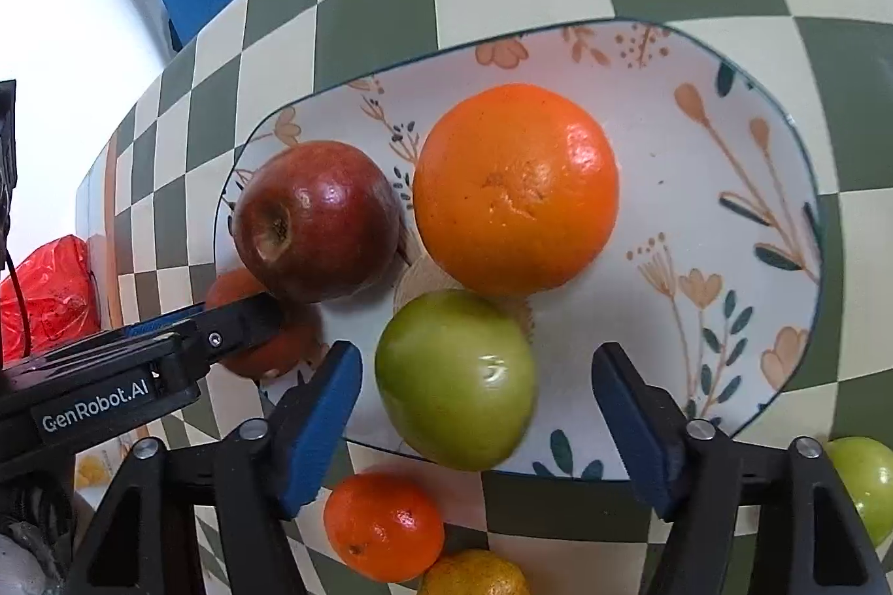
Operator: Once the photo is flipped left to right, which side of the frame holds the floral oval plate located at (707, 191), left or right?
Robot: Left
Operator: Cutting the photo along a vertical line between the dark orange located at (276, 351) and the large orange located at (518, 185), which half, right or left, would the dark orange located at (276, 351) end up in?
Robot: Left
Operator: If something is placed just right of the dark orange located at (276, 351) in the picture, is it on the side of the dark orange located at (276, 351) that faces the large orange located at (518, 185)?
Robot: Yes
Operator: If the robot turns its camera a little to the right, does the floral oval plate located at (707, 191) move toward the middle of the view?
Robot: Yes
